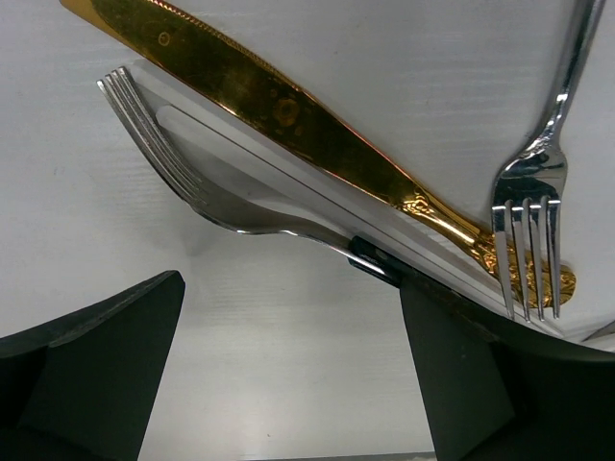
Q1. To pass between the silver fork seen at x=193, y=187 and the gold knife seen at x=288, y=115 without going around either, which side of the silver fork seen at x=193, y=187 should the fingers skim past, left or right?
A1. Right.

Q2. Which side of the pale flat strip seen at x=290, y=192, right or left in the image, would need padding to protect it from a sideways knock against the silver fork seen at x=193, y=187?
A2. Left.

